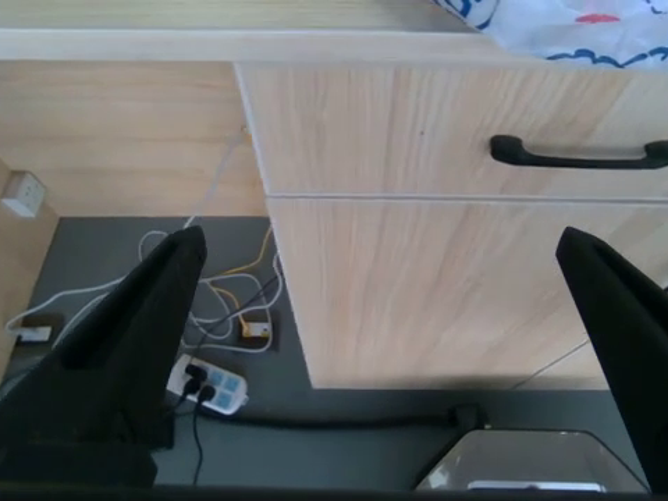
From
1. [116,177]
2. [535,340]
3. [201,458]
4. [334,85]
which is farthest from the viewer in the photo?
[116,177]

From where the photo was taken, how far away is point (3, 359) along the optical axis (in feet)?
3.38

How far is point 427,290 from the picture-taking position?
524 millimetres

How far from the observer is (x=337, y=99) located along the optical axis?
28.2 cm

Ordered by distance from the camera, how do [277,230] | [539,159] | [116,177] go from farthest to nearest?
1. [116,177]
2. [277,230]
3. [539,159]

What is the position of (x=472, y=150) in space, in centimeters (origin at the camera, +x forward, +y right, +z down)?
(32.0, 9.7, -6.9)

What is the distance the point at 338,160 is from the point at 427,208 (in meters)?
0.09

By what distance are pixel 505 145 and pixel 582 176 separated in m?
0.08

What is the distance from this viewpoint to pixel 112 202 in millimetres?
1149

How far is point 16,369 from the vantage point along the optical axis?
1044 mm

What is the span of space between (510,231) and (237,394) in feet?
2.52

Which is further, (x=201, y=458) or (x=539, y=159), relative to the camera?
(x=201, y=458)

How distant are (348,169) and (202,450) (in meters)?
0.84

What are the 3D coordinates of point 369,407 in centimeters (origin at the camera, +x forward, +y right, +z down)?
(99.6, 7.8, 33.8)

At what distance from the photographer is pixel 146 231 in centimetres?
117.2

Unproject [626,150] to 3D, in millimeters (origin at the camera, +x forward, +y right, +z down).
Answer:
(315, 204, -69)

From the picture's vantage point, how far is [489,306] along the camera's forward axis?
1.871 feet

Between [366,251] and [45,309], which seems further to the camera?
[45,309]

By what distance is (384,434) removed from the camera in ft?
3.22

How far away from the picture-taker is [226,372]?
1.02 metres

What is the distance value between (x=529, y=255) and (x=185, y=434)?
2.713 ft

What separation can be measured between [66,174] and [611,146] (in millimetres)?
1098
